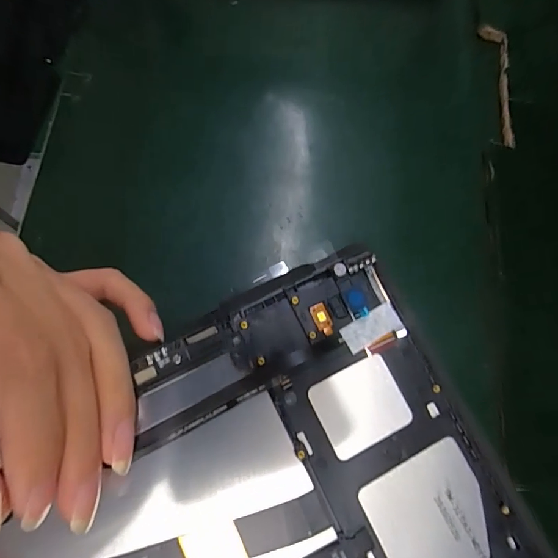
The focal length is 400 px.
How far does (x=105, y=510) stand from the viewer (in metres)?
0.156

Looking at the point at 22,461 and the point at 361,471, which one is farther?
the point at 361,471

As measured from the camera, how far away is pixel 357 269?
0.515 feet

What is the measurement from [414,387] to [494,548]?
0.059 metres

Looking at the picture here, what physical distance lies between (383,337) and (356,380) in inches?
0.75

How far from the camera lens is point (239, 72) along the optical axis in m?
0.453

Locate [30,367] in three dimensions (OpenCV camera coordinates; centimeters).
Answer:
(-6.5, 2.3, 10.6)

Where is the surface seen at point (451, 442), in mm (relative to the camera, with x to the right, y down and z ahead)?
(63, 60, 148)

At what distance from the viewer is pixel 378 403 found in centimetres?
15.0

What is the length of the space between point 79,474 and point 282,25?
435 mm

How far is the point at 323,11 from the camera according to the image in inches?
15.53

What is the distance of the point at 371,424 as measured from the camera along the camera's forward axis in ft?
0.488

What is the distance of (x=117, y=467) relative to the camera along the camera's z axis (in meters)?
0.123

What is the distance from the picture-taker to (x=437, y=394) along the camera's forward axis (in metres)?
0.152

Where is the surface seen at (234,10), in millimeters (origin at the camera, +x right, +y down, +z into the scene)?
(-45, -270, 396)

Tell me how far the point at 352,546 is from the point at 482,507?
5.0 centimetres

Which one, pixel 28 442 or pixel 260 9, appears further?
pixel 260 9

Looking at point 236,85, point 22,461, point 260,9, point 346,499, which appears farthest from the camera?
point 236,85

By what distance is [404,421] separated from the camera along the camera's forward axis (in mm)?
149

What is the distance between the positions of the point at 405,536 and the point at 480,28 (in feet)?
1.364

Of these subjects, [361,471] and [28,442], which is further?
[361,471]

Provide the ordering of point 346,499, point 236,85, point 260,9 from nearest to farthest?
point 346,499, point 260,9, point 236,85

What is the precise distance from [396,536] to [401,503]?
11mm
